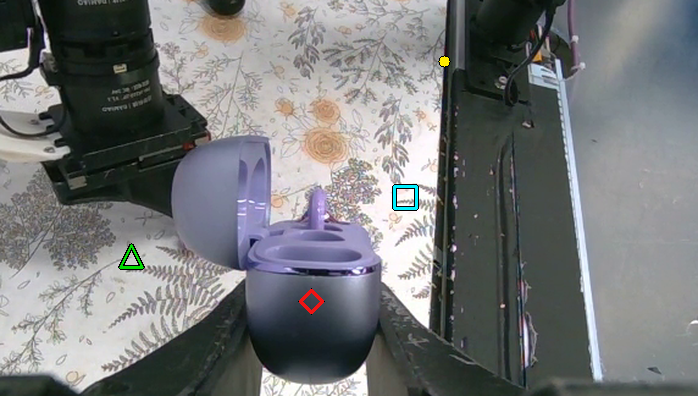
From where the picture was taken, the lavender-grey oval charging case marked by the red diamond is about 9.4 cm away.
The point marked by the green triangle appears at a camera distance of 38.2 cm.
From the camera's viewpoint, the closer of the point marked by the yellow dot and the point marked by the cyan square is the point marked by the cyan square.
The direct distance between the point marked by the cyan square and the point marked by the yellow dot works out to 20.4 cm.
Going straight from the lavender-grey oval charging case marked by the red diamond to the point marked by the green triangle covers 32.8 cm.
